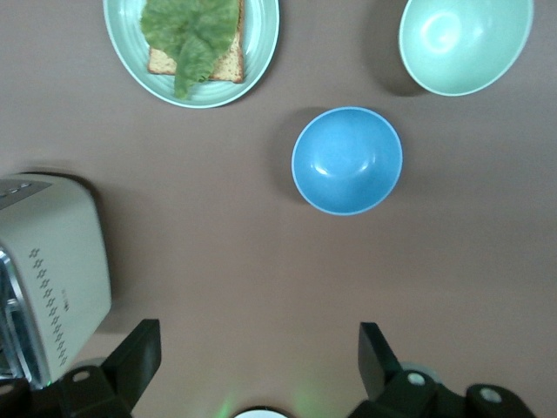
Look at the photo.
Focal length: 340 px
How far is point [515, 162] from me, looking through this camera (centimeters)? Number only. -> 46.2
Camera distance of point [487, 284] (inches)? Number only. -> 21.2
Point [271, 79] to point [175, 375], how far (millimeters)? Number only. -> 554
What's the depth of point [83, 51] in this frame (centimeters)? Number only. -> 42.3
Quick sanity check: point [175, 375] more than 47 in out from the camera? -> No.
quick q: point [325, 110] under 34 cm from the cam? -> No.
